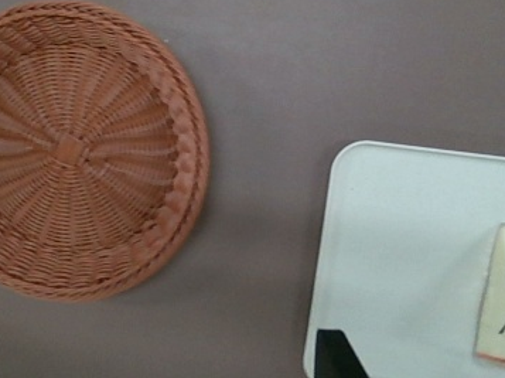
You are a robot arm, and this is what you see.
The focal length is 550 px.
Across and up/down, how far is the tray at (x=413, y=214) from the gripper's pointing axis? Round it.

23 cm right, 7 cm down

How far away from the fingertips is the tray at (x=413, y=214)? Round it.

45 cm

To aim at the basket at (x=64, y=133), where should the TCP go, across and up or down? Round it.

12 cm left, 1 cm up

